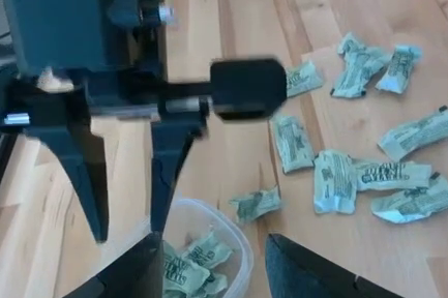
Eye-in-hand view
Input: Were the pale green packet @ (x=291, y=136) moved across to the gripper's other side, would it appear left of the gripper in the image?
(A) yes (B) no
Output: A
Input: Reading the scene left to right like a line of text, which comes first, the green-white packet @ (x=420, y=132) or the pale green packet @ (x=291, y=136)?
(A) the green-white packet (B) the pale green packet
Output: B
